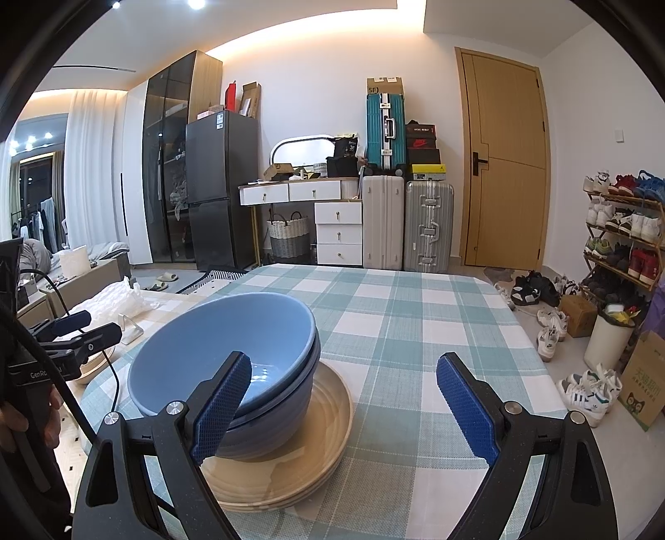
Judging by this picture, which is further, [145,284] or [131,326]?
[145,284]

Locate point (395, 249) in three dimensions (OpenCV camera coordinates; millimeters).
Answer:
(418, -335, 2072)

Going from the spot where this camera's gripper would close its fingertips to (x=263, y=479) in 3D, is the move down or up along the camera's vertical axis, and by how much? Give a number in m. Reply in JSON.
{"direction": "down", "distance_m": 0.138}

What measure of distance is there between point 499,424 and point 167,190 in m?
3.40

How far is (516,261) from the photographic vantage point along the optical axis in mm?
2429

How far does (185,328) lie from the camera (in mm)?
226

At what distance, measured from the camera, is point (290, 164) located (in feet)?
7.05

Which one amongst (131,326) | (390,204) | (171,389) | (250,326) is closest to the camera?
(171,389)

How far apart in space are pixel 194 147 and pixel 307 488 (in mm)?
2880

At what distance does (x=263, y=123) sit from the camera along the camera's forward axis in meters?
2.35

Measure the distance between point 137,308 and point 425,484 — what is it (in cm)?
100.4

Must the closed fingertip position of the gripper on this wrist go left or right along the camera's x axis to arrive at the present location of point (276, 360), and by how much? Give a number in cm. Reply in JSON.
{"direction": "left", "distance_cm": 7.1}

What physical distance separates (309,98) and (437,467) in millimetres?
3054

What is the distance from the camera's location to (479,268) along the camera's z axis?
2.34 meters

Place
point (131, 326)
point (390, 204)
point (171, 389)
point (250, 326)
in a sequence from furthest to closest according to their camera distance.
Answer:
point (390, 204)
point (131, 326)
point (250, 326)
point (171, 389)

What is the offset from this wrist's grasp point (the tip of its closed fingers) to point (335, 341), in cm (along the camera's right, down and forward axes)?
(-1.8, 5.5, 31.0)

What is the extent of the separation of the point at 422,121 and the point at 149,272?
11.914 feet

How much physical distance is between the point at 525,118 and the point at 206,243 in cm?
390.3

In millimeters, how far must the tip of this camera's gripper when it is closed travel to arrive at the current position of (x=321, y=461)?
140

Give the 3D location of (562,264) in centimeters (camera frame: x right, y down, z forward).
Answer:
(239.0, -27.4, 202.5)

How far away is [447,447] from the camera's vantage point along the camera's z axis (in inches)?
8.86

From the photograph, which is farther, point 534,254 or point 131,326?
point 534,254

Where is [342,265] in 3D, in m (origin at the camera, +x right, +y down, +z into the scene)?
(-0.019, -0.208, 2.234)

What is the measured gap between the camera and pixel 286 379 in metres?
0.15

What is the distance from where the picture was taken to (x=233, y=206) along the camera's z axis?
2226 millimetres

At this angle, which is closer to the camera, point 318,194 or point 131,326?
point 131,326

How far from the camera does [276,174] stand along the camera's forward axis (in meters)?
2.09
